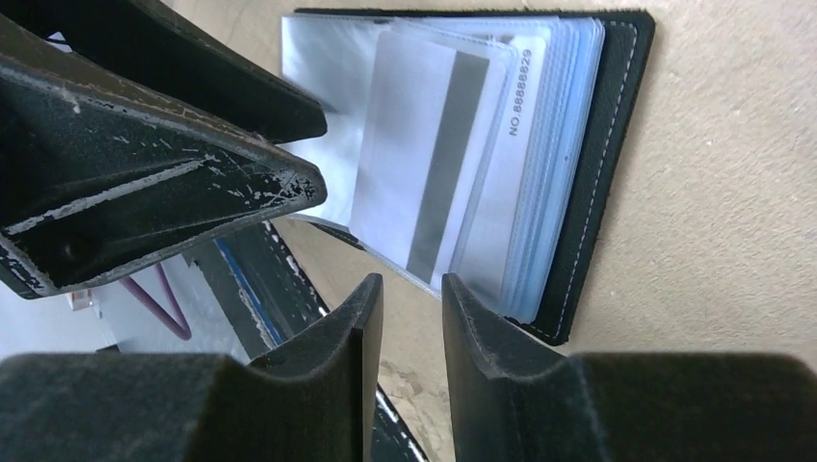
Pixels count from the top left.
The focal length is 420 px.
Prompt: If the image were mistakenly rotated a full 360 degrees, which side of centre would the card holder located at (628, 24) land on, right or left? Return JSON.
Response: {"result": "right"}

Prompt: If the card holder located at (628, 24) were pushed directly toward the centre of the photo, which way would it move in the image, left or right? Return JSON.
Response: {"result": "left"}

